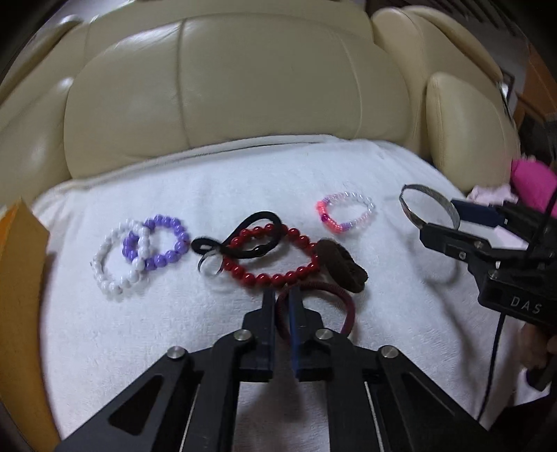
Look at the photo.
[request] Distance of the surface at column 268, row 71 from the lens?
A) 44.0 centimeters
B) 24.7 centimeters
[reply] B
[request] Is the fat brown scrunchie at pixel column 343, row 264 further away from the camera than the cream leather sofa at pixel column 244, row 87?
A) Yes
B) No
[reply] B
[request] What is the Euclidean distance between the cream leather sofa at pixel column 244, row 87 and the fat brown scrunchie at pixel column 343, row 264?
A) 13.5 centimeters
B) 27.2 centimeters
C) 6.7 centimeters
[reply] B
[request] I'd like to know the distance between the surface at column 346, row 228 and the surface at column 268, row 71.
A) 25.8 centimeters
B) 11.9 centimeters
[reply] A
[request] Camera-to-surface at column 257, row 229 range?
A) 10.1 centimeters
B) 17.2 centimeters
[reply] B
